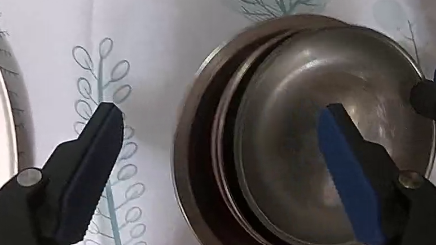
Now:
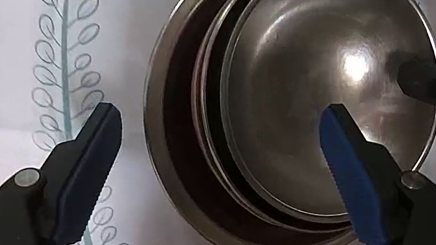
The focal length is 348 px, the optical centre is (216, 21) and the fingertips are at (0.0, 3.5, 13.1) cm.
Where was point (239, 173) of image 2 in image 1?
[251, 212]
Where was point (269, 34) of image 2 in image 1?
[281, 88]
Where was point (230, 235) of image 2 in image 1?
out of view
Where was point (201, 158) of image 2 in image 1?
[221, 201]
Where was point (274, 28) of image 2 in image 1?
[285, 83]
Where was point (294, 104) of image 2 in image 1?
[303, 148]
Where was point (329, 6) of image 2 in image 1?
[334, 65]
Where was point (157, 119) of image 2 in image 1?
[183, 169]
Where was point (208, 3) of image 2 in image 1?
[227, 65]
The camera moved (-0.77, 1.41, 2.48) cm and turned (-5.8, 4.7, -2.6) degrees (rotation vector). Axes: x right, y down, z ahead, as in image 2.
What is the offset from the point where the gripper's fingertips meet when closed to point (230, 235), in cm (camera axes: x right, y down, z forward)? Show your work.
Match in image 1: out of view, so can't triangulate
Depth by eye ≈ 12.5 cm
Right of the camera ≈ 0.6 cm
Down from the camera ≈ 8.9 cm
Offset = (right, down, depth) − fingertips = (0.6, 8.9, 12.5) − (0.0, 3.5, 13.1) = (0.6, 5.4, -0.6) cm
Is that point where the fingertips would close? no
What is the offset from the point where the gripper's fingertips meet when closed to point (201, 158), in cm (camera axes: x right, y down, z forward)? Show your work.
Match in image 1: (221, 201)
Lens distortion: large, but it has little effect on this depth
Without the rotation = (221, 201) rotated by (5.8, -4.7, 2.6) degrees = (186, 158)
Disparity in x = 186 − 201 = -15 px
Pixels from centre = 186 − 216 = -30 px
Depth = (focal length × move right − pixels from centre × move ahead) / disparity = (348 × (-0.77) − (-30) × 2.48) / (-15) = (-267.96 − (-74.4)) / (-15) = -193.56 / (-15) = 12.9 cm
Right of the camera ≈ -0.6 cm
Down from the camera ≈ 5.4 cm
Offset = (right, down, depth) − fingertips = (-0.6, 5.4, 12.9) − (0.0, 3.5, 13.1) = (-0.6, 1.9, -0.2) cm
Is that point where the fingertips would close? no
